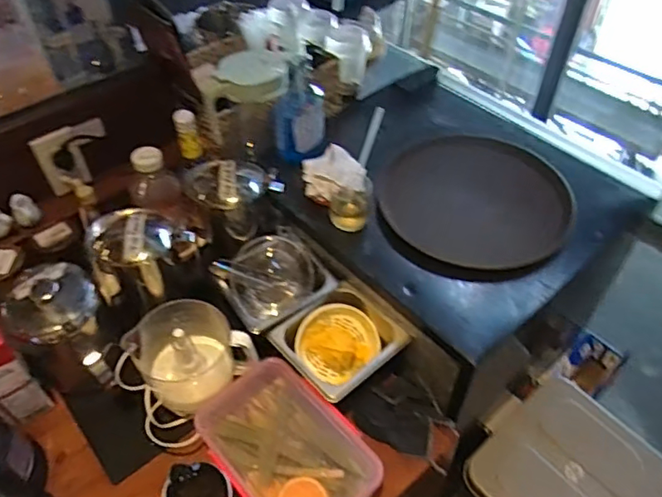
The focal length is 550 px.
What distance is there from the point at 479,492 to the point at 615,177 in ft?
2.168

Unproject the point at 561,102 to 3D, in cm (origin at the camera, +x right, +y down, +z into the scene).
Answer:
(90.1, -57.1, 216.6)

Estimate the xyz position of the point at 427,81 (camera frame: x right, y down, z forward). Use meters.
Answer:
(0.221, -0.384, 1.267)

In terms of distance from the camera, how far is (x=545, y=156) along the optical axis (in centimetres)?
108.1

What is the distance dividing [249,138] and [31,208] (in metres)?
0.396

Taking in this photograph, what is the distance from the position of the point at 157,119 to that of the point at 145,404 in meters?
0.533

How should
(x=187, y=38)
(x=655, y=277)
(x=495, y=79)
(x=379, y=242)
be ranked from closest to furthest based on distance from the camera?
(x=379, y=242)
(x=187, y=38)
(x=655, y=277)
(x=495, y=79)

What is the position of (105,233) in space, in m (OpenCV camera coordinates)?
(-0.360, -0.023, 0.881)

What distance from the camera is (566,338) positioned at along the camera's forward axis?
131.0 centimetres

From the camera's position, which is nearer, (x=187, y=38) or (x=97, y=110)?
(x=97, y=110)

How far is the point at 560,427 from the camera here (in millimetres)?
1099

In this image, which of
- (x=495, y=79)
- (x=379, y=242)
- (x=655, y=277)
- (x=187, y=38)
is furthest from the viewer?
(x=495, y=79)

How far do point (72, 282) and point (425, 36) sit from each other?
6.362 feet

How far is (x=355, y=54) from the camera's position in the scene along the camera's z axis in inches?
44.10

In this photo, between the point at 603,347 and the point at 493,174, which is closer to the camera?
the point at 493,174

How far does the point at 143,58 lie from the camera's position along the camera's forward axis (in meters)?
1.012

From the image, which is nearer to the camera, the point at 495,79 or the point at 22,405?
the point at 22,405

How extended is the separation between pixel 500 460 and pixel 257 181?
724mm

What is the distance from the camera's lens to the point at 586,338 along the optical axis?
138.6cm

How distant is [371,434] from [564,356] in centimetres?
71.5

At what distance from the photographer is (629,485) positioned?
1.029 m

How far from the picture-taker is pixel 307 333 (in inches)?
36.33

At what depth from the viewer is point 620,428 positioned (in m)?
1.124
